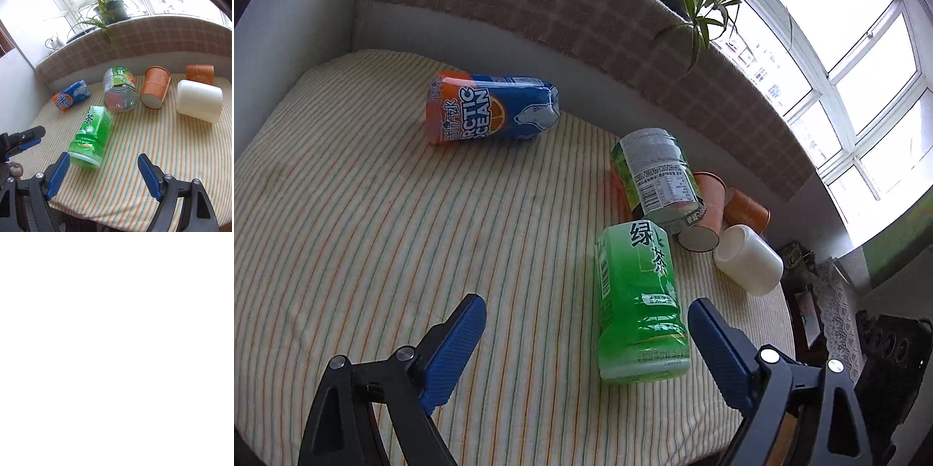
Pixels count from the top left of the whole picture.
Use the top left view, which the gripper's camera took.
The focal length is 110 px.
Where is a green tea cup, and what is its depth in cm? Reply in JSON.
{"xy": [92, 134], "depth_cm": 19.1}
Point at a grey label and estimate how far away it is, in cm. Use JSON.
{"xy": [108, 81], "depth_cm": 23.6}
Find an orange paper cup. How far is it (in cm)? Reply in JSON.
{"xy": [155, 87], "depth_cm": 20.0}
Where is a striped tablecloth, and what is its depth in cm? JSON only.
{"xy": [137, 151], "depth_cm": 19.3}
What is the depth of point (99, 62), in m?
0.386
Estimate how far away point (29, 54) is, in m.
0.436
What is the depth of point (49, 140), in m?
0.322
